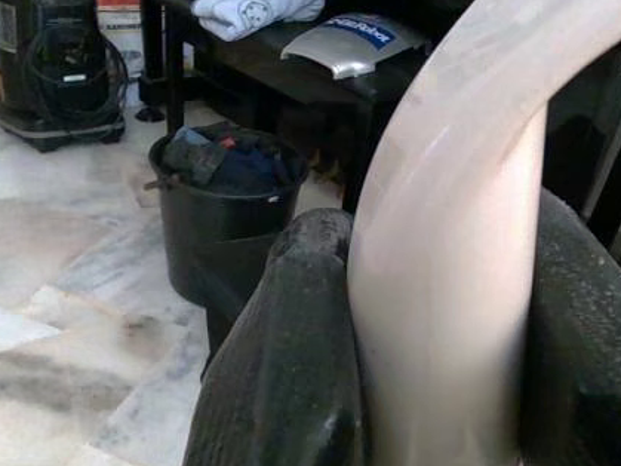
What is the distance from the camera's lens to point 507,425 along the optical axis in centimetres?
7.0

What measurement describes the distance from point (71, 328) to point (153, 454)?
30.3 centimetres

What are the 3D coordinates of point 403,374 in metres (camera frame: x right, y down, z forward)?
(0.010, 0.016, 0.065)

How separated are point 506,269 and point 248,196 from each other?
92.5cm

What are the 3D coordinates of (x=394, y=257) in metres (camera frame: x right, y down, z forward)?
(0.009, 0.003, 0.061)

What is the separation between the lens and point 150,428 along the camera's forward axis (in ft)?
2.992

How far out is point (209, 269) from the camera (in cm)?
86.2

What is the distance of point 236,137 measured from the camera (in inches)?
45.00

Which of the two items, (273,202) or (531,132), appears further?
(273,202)

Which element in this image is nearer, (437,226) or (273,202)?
(437,226)

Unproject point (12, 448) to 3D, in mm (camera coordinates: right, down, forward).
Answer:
(-411, 299, 863)

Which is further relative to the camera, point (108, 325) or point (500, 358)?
point (108, 325)

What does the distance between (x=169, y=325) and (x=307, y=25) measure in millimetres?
636

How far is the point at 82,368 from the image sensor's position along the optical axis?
0.991 meters

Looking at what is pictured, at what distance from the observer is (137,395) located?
0.957m

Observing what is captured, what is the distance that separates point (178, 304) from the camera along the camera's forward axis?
1142 millimetres

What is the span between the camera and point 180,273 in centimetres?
112.8

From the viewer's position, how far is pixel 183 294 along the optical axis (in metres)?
1.155

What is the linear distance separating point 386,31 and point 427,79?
1.052m

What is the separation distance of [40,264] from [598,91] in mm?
1029
